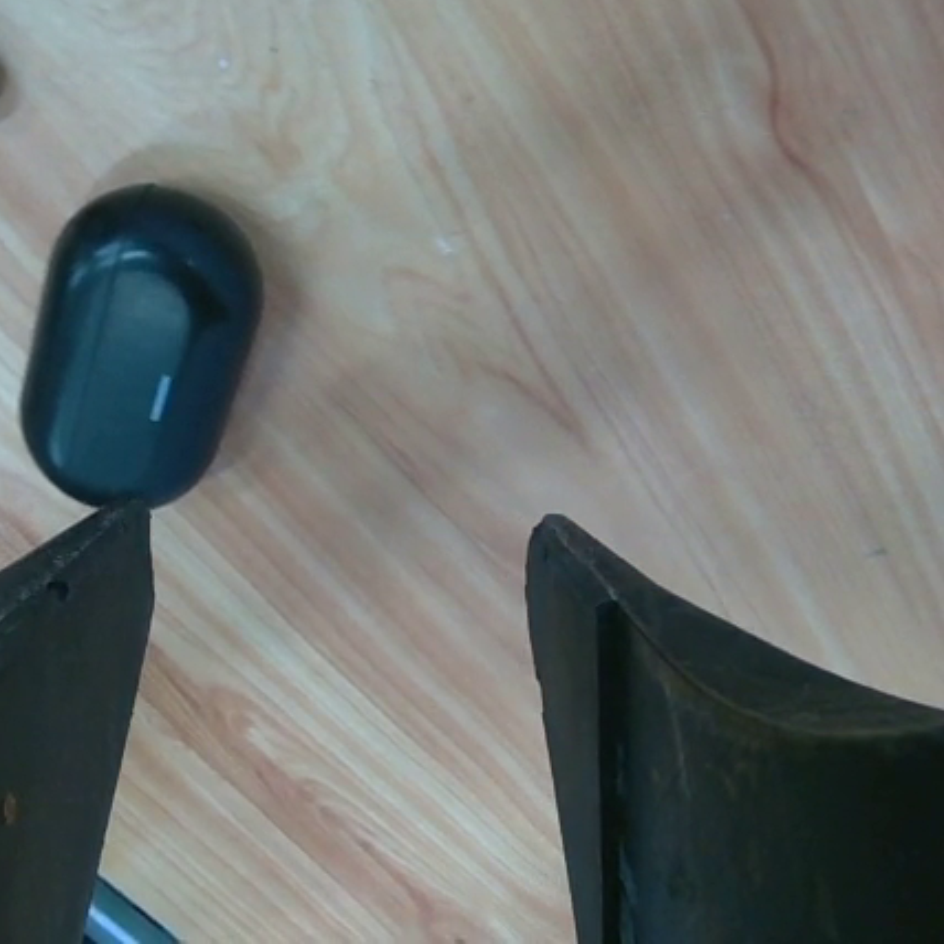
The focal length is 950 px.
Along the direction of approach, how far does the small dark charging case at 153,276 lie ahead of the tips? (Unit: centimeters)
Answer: About 4.2 centimeters.
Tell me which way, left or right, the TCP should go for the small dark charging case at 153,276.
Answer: From what I can see, left.
